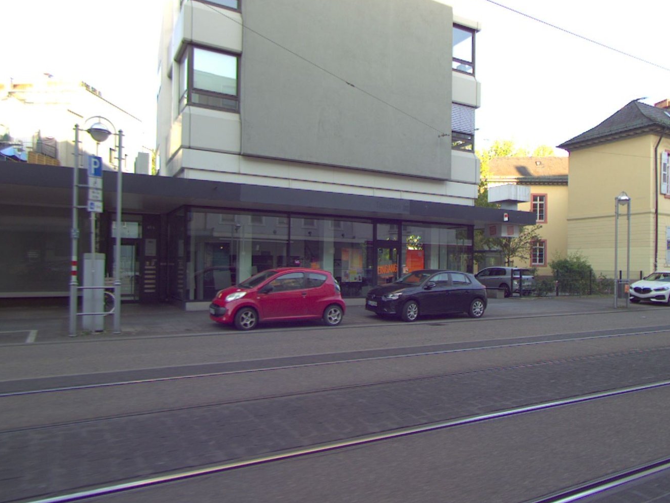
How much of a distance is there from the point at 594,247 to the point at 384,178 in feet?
57.5

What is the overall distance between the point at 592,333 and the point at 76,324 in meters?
11.3

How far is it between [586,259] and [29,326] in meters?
29.1

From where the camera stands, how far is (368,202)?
16.7 meters

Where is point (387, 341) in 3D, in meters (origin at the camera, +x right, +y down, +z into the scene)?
(1.02, 1.68, 9.67)

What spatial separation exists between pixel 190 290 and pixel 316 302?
6.44 meters

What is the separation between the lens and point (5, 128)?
41.1 m

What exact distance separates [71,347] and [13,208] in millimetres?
8993

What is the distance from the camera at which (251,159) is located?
16783 millimetres

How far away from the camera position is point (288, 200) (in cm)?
1537

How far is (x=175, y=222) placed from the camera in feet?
62.8

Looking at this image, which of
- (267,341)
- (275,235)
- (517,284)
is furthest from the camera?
(517,284)

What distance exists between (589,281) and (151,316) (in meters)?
21.5

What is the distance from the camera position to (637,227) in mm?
27376

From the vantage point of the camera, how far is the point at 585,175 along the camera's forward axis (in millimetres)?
30382

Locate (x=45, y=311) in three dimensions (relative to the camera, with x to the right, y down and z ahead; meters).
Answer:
(-7.92, 1.60, 14.13)

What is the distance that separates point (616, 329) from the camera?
10.7 metres

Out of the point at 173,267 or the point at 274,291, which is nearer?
the point at 274,291

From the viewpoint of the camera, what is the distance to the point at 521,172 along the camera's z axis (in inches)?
1771

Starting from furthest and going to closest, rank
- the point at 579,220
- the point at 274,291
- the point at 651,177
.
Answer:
1. the point at 579,220
2. the point at 651,177
3. the point at 274,291

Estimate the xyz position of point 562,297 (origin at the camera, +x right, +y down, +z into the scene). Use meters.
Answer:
(10.18, 1.94, 21.86)

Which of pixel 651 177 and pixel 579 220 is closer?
pixel 651 177
